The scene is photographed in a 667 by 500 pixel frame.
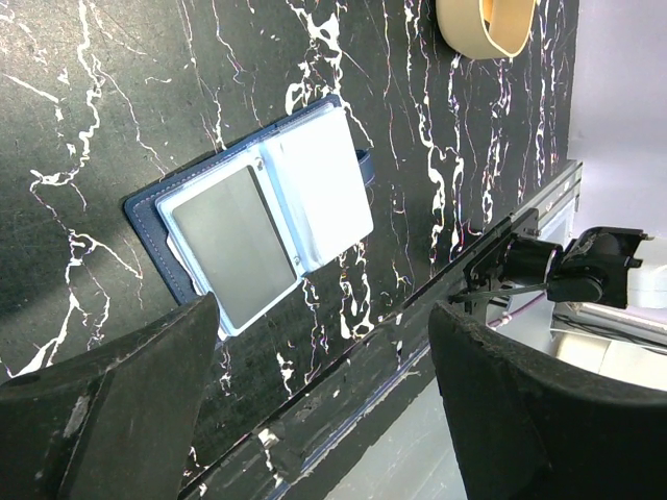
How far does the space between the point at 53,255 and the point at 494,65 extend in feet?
1.415

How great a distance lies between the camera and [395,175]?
34.4cm

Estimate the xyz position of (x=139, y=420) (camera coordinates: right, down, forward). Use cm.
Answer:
(-4.1, 3.6, 8.8)

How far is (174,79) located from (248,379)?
0.621 feet

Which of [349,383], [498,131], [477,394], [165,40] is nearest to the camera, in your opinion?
[477,394]

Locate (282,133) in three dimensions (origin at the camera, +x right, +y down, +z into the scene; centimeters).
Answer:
(-2.6, -7.1, 24.2)

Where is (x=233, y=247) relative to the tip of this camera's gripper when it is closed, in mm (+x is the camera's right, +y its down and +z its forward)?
(-51, -22, 85)

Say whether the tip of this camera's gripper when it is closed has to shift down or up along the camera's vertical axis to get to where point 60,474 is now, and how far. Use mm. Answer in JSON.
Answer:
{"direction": "down", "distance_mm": 17}

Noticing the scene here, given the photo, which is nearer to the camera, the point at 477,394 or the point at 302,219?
the point at 477,394

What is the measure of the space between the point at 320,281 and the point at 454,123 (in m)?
0.212

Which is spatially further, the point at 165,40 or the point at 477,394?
the point at 165,40

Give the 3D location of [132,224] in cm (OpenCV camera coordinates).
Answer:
(-9.5, -1.4, 20.0)

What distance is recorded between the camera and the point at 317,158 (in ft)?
0.845

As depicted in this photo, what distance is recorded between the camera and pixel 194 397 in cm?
12.3

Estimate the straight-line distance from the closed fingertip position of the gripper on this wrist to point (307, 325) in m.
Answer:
0.162

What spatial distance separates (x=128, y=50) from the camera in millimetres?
185

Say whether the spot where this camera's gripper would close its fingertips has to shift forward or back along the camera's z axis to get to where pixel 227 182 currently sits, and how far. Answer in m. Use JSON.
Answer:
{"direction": "forward", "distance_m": 0.073}

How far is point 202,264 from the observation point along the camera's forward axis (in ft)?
0.732

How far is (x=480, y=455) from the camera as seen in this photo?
9.7cm

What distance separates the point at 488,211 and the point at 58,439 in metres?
0.489

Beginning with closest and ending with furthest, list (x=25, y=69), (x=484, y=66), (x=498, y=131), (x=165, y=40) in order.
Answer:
(x=25, y=69), (x=165, y=40), (x=484, y=66), (x=498, y=131)

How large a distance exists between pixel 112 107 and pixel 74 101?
0.050ft

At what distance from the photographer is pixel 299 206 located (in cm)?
26.0

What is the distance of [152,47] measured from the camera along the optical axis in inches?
7.54

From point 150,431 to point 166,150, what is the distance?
0.497 feet

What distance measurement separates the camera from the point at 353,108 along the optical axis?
0.963ft

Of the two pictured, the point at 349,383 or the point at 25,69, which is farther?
the point at 349,383
